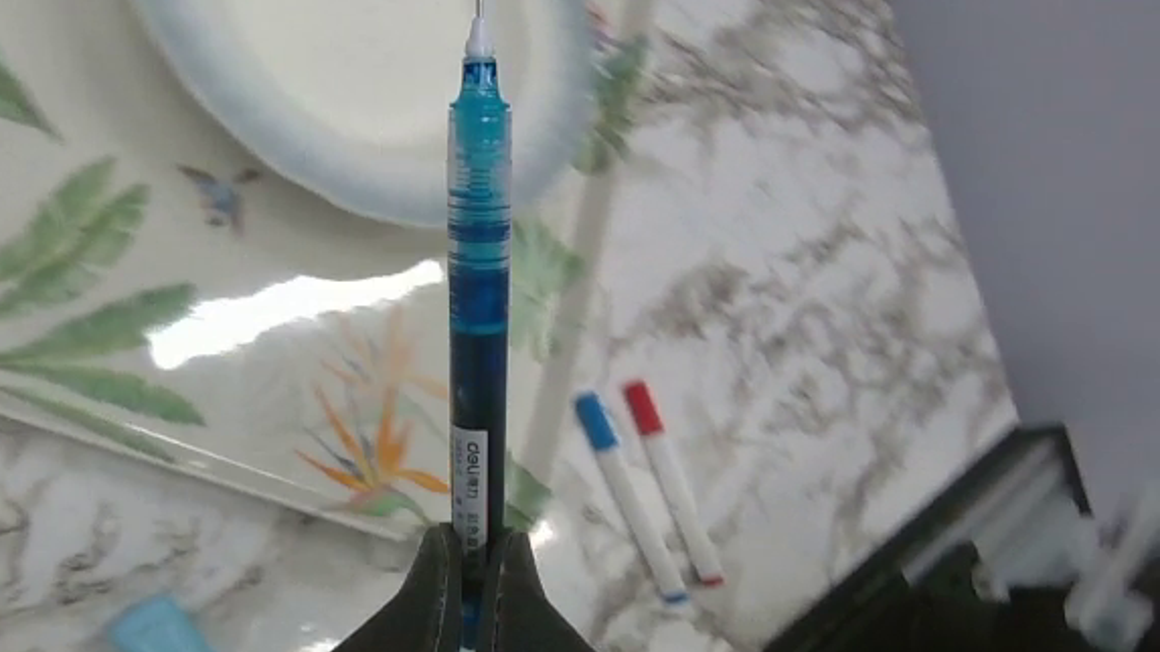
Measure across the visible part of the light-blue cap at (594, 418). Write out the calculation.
Real span ~ 3.1 cm
Edge pixels: (582, 394), (609, 449)
Span in the image = sqrt((609 - 582)**2 + (449 - 394)**2) = 61 px
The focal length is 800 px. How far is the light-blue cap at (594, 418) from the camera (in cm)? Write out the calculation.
Depth = focal length * real span / span in the image = 800 * 3.1 / 61 = 40.7 cm
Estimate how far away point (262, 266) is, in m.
0.316
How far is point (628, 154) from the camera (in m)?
0.451
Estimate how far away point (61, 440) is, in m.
0.275
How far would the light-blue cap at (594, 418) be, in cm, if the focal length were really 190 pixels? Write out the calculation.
Depth = focal length * real span / span in the image = 190 * 3.1 / 61 = 9.7 cm
